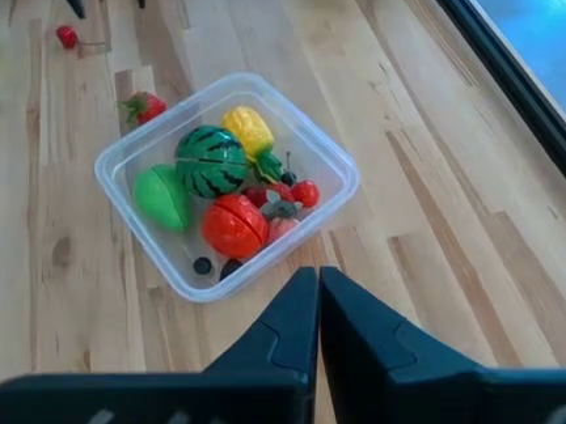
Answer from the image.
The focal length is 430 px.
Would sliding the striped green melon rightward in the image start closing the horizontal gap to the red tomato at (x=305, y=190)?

Yes

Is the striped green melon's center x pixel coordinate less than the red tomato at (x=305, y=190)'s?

Yes

